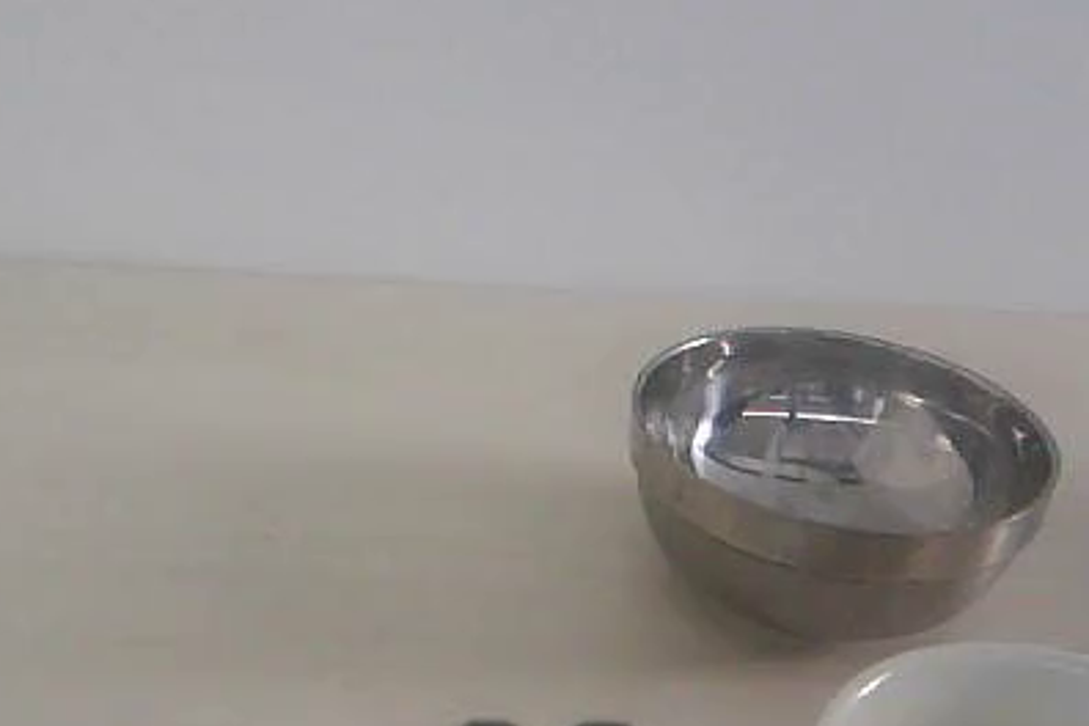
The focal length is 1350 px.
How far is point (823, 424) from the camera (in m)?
0.489
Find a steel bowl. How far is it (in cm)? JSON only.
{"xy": [837, 482], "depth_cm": 47.4}
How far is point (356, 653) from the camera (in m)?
0.427
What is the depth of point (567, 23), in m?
0.610
